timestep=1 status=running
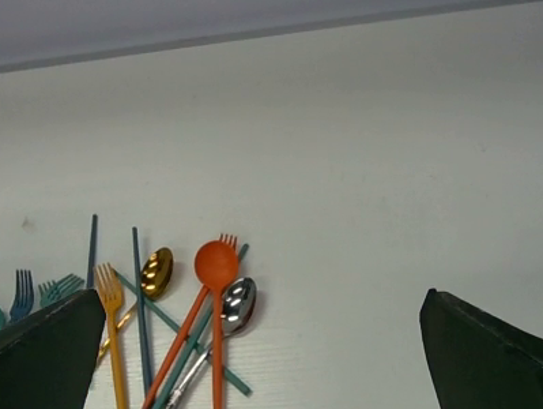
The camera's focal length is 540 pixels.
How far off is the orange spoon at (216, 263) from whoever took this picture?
49.4 cm

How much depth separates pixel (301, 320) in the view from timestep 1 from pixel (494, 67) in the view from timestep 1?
12.4 cm

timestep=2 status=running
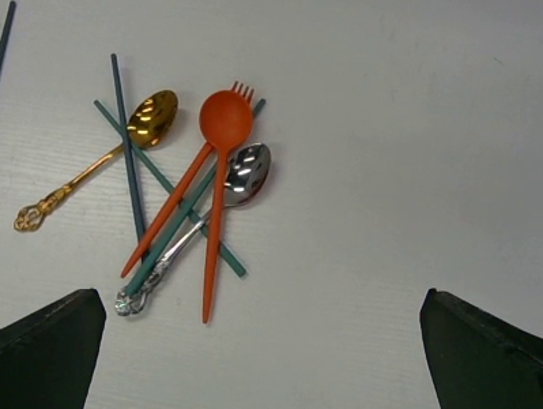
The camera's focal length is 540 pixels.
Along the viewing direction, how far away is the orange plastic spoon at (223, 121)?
41.7 cm

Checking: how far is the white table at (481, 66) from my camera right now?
44.6 cm

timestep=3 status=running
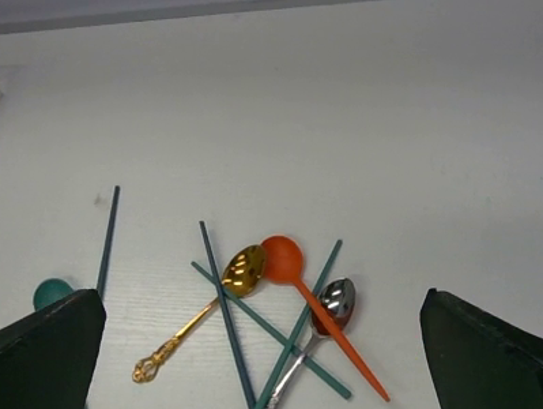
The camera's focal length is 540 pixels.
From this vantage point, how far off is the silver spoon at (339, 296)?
44.4 cm

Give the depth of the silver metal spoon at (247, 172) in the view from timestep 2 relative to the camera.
39.9 cm

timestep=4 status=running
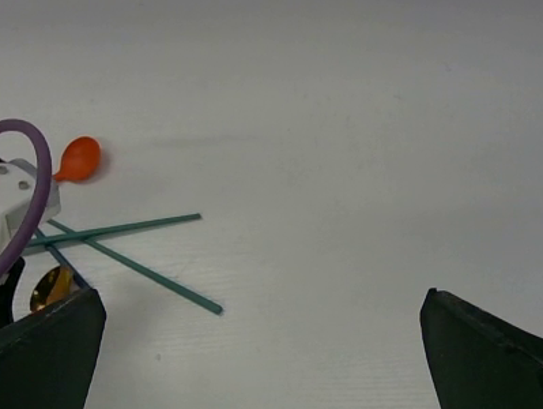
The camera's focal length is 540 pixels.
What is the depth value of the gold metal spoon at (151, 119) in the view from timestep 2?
41.5 cm

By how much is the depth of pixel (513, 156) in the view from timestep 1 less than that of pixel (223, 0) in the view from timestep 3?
15.3 cm

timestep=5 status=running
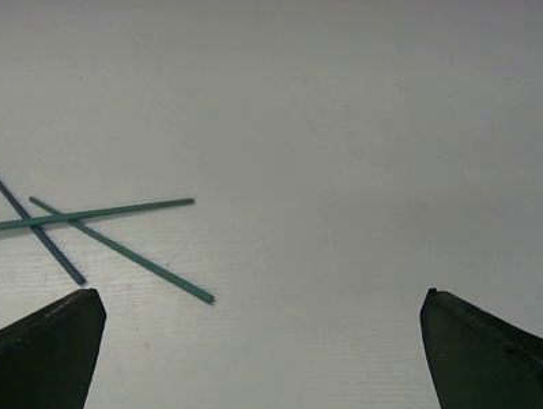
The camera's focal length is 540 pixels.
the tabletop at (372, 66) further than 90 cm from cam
no

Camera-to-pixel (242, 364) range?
40.4 cm

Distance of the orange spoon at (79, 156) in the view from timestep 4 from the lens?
48.4 cm

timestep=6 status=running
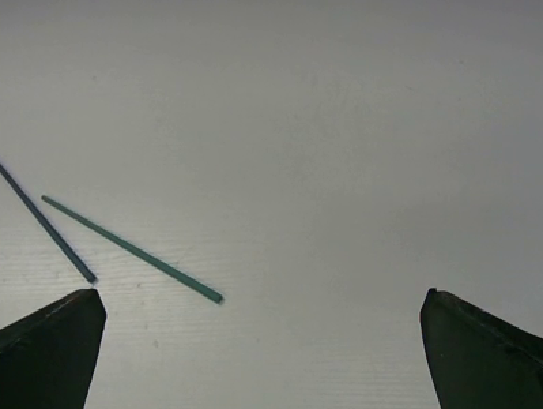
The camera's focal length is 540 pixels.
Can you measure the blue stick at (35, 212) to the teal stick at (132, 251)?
9.7 cm

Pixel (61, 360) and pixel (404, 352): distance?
33.4 cm

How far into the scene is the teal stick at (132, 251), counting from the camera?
44.3 cm

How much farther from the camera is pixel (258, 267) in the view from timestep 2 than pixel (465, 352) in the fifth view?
29.1 cm

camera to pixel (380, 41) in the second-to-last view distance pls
52.3 cm

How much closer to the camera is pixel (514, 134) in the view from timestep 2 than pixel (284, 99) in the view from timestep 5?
7.0 cm

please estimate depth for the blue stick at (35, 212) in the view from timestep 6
46.1 cm

